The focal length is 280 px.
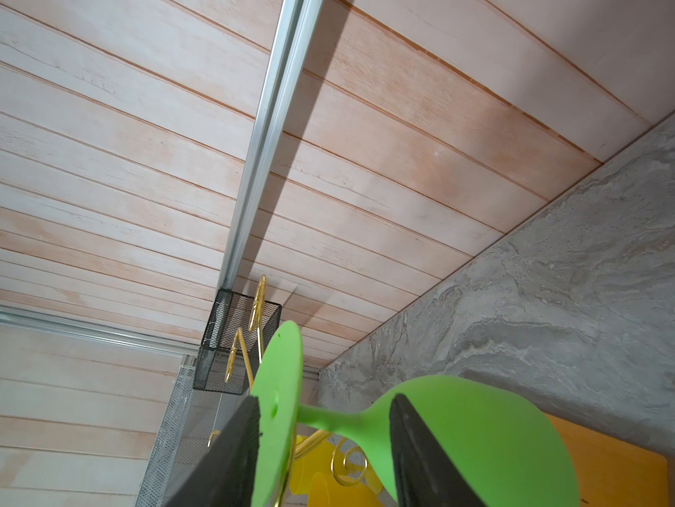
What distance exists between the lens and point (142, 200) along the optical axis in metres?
0.452

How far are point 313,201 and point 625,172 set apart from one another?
36.9cm

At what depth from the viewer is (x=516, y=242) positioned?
41.6cm

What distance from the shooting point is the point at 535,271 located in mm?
382

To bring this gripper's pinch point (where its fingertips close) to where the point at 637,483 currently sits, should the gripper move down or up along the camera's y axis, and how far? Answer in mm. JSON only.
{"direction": "down", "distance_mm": 121}

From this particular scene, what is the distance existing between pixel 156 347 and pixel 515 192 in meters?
0.973

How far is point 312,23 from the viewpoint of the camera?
0.225 m

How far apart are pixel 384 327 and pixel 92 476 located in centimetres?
79.0

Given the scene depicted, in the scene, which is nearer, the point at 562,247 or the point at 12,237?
the point at 562,247

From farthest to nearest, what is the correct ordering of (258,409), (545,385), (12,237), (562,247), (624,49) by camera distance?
1. (12,237)
2. (562,247)
3. (545,385)
4. (624,49)
5. (258,409)

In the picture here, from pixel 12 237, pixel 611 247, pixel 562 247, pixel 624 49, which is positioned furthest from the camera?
pixel 12 237

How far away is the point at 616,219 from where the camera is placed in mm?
317

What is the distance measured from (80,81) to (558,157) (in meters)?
0.581

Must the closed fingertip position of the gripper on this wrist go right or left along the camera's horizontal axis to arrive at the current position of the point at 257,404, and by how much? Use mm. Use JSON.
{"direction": "left", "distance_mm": 19}

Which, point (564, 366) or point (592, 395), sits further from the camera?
point (564, 366)

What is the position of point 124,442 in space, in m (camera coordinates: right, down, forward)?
(-0.561, 0.465, 0.720)

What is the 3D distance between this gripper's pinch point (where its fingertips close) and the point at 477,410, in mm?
106

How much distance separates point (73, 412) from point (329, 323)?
0.699 meters

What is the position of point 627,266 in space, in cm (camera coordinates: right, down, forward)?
(29.0, 1.2, 29.9)

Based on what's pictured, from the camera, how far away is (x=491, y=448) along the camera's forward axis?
14.5 centimetres

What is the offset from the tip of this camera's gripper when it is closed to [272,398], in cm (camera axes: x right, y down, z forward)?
(-2.3, 1.0, 2.8)

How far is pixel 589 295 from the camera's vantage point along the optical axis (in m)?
0.321

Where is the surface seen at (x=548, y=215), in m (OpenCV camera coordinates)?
(0.275, -0.047, 0.384)

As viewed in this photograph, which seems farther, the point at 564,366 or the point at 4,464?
the point at 4,464

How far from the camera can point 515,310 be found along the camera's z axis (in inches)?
15.45

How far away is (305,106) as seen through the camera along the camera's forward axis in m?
0.329

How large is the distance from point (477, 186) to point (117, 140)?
19.71 inches
